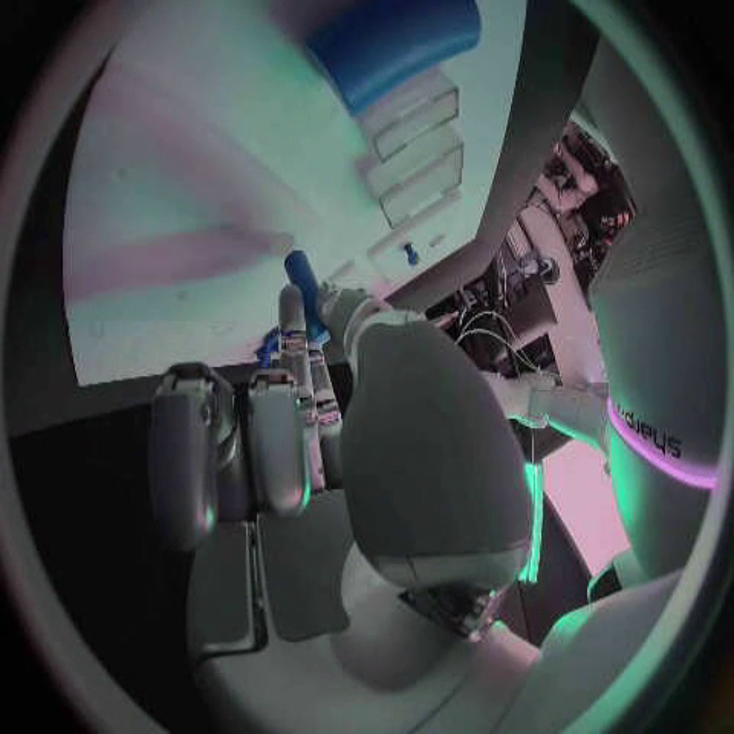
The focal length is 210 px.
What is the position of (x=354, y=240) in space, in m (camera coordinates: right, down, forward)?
(-0.007, -0.092, 0.174)

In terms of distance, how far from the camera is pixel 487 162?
0.444 ft

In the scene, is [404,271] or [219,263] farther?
[404,271]

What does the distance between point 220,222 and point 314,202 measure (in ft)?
0.196

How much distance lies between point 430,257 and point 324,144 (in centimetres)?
23.2

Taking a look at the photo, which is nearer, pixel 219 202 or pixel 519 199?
pixel 219 202

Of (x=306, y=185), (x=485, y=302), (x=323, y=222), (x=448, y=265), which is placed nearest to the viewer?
(x=306, y=185)

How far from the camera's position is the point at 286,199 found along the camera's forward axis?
0.343 ft

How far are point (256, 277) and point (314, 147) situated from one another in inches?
3.78

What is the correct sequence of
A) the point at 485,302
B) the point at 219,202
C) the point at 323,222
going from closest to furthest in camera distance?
1. the point at 219,202
2. the point at 323,222
3. the point at 485,302

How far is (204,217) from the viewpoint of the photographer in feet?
0.268

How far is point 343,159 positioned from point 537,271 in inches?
68.23

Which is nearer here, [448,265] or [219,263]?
[219,263]

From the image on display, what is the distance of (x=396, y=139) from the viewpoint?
3.42 inches

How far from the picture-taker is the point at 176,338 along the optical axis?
14.4 centimetres

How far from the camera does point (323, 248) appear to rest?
0.164 meters

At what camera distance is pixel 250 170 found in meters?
0.076

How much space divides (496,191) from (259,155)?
0.261 metres

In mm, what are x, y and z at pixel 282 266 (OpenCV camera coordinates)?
(-66, -67, 157)

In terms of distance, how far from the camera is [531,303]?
117.9 cm

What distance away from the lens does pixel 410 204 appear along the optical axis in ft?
0.448

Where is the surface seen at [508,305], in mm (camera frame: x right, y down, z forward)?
(1087, -368, 1275)

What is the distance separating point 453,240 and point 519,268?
1448 mm
